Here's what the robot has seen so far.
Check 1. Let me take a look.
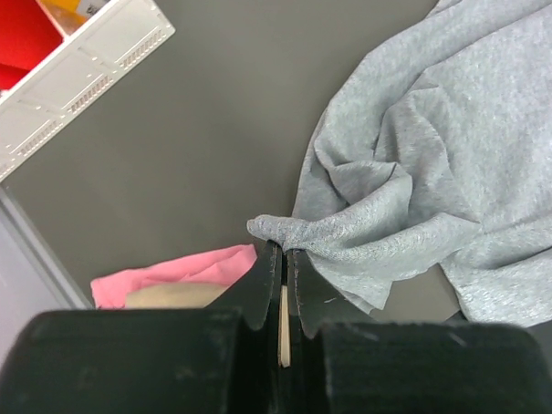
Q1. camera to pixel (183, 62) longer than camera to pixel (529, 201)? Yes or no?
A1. yes

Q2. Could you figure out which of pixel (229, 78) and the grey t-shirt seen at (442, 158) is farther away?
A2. pixel (229, 78)

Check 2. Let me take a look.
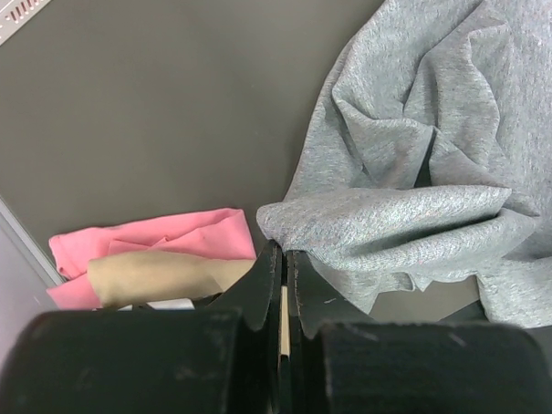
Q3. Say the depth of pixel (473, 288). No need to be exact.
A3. 32 centimeters

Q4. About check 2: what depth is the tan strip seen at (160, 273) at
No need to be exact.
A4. 29 centimeters

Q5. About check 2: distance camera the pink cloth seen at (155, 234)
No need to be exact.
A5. 34 centimeters

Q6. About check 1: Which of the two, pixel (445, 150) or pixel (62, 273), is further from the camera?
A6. pixel (62, 273)

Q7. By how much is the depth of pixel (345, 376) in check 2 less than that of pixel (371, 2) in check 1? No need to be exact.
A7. 35 centimeters

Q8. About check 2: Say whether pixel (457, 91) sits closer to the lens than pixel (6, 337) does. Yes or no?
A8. yes

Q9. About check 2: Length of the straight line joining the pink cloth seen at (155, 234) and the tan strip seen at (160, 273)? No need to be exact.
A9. 6 centimeters

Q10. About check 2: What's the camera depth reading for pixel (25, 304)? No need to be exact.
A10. 39 centimeters

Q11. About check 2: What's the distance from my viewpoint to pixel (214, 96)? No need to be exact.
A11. 31 centimeters

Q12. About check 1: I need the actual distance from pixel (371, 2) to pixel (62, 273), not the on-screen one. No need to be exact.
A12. 47 centimeters

